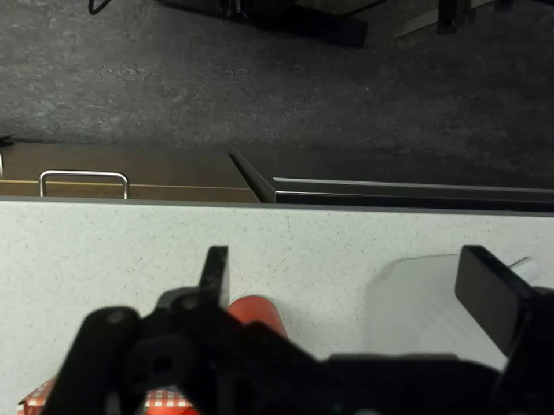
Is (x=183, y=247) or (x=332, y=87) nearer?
(x=183, y=247)

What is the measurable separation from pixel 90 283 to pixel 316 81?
1.090 m

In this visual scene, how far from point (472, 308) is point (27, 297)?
1.542 feet

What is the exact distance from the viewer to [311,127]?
140.9 centimetres

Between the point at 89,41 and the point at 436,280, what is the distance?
47.23 inches

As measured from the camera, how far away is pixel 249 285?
49.8 centimetres

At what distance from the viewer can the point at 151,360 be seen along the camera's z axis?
111mm

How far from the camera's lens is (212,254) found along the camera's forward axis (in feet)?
0.481

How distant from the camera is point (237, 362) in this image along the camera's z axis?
0.287 feet

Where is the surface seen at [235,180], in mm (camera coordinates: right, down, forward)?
(-72, -47, 720)

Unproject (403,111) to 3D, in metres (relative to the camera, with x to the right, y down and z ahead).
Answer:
(0.427, -0.326, 1.463)

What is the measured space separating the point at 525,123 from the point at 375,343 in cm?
140.1

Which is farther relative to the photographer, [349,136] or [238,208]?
[349,136]

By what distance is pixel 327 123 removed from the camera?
4.655 feet

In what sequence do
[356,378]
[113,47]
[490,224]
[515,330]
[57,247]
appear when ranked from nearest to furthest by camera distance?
[356,378], [515,330], [57,247], [490,224], [113,47]

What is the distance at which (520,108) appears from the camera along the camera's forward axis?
61.16 inches

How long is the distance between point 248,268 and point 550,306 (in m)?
0.394

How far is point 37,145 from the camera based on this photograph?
3.680 feet

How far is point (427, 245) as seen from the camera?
20.41 inches

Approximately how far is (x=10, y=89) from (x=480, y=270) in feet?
4.685

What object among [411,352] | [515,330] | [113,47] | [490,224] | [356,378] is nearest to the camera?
[356,378]

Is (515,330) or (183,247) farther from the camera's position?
(183,247)

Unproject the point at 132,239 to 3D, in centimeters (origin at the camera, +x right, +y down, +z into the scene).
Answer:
(-16.1, 3.6, 46.3)
